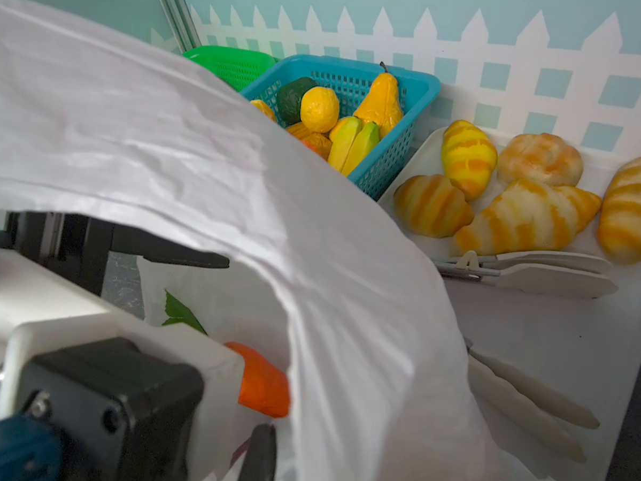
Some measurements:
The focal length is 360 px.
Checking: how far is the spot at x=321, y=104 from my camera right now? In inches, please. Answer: 19.4 in
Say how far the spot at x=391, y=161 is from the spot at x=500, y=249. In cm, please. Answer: 14.8 cm
